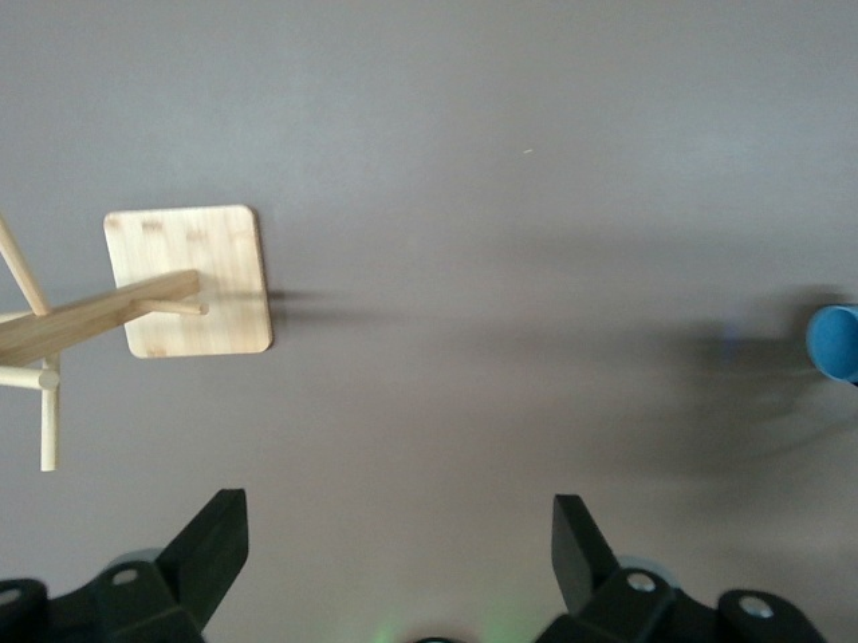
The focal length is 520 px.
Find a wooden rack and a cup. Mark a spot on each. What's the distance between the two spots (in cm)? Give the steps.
Wooden rack: at (189, 283), depth ≈ 54.0 cm
Cup: at (833, 342), depth ≈ 55.1 cm
Offset in the image plane ≈ 68.6 cm
Depth offset = 55.1 - 54.0 = 1.1 cm
Total distance = √(offset in the image plane² + depth offset²) = √(68.6² + 1.1²) = 68.6 cm
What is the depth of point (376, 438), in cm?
61.6
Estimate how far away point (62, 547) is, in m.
0.661
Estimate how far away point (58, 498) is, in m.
0.644
